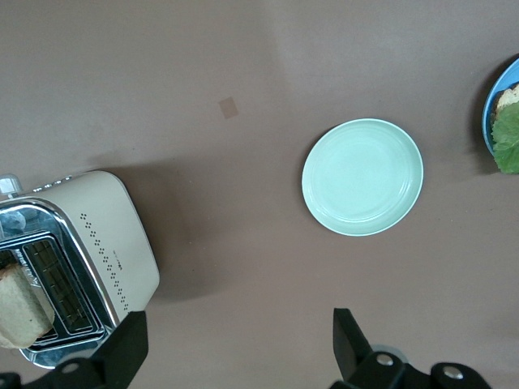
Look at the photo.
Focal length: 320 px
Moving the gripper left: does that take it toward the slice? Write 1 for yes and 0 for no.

1

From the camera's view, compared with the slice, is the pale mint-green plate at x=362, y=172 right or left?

right

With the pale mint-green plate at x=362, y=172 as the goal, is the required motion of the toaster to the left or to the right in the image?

right

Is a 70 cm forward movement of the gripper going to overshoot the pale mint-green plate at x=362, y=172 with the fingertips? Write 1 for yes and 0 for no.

1

